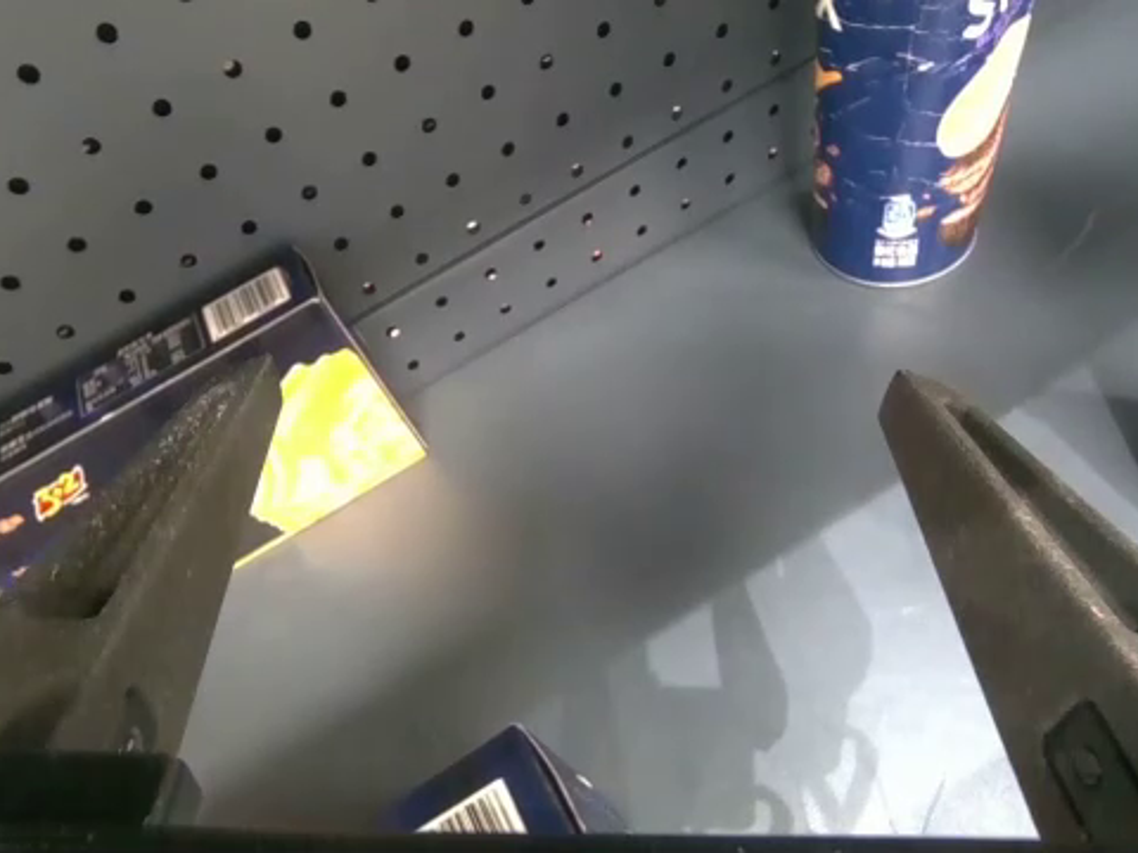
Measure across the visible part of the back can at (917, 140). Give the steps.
Real span ≈ 6.5 cm
Edges: (813, 135), (998, 145)
Span in pixels = √((998 − 813)² + (145 − 135)²) = 185 px
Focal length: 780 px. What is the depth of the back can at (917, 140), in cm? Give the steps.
Depth = focal length × real span / span in pixels = 780 × 6.5 / 185 = 27.4 cm
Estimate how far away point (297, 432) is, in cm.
29.8
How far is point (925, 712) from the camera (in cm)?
24.6
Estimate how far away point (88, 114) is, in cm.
23.1
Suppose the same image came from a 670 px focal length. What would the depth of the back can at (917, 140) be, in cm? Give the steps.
Depth = focal length × real span / span in pixels = 670 × 6.5 / 185 = 23.5 cm
